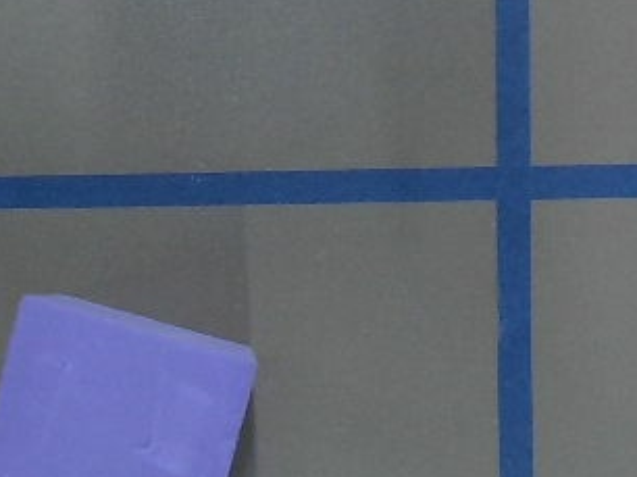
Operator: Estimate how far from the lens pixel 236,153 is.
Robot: 0.292 m
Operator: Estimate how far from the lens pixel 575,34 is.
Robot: 0.301 m
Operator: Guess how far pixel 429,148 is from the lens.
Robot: 0.296 m
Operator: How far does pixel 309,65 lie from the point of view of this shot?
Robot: 0.294 m
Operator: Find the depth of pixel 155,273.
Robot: 0.290 m
